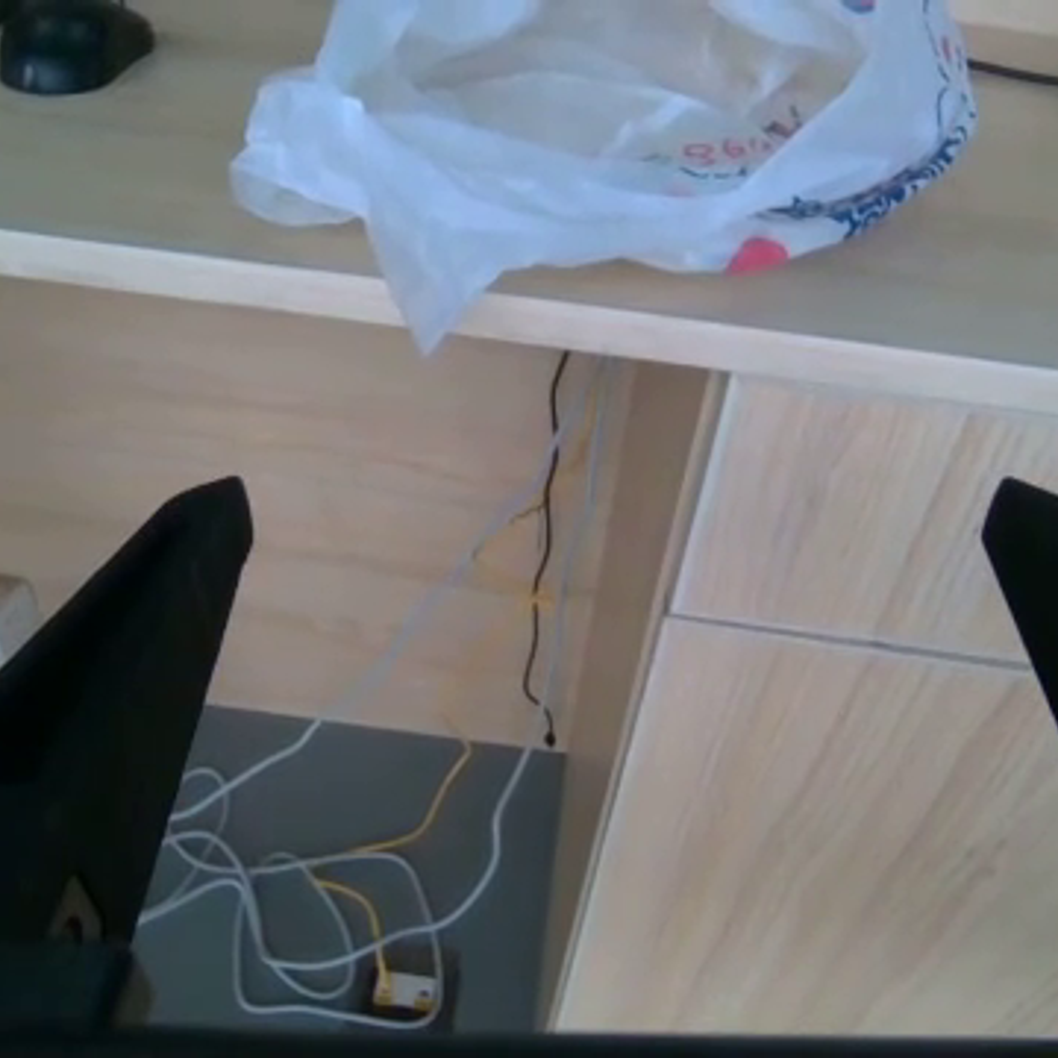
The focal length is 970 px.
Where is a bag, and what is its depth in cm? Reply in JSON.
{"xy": [677, 133], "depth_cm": 45.8}
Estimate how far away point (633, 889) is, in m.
0.626
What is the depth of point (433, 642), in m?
1.192
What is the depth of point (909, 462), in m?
0.387
